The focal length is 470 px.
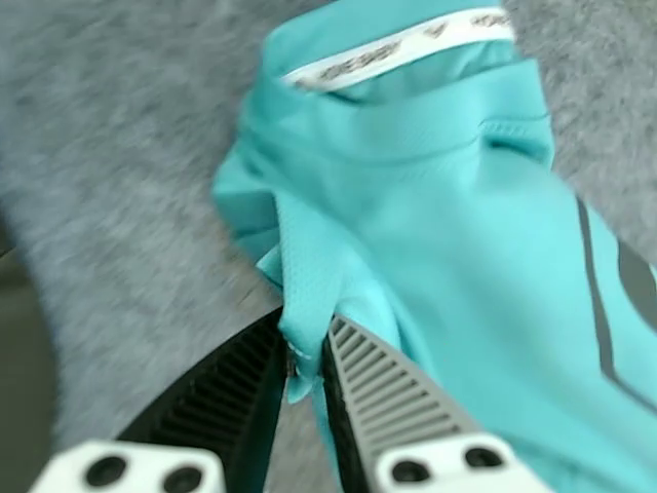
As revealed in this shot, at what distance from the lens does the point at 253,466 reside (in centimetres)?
9.2

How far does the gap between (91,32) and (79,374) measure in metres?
0.121

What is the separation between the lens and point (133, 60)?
0.156 meters

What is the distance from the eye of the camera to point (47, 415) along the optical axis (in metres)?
0.181

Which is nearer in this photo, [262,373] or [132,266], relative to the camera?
[262,373]

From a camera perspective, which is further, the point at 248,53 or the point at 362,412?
the point at 248,53

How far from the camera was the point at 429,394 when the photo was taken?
0.306 feet

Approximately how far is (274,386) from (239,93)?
0.323ft

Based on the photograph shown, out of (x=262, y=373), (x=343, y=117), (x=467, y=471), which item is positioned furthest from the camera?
(x=343, y=117)

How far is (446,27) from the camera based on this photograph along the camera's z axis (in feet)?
0.479

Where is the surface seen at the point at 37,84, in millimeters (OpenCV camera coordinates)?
(-94, -52, 156)

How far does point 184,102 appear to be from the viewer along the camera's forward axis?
6.21 inches

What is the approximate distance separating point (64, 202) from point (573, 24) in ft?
0.599

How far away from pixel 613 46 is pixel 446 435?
0.471 ft

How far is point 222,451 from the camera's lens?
0.081 metres

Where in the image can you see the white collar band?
[395,46]

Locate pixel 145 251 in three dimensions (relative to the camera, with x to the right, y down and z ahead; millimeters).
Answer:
(-62, 3, 166)

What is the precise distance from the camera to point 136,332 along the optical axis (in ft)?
0.566
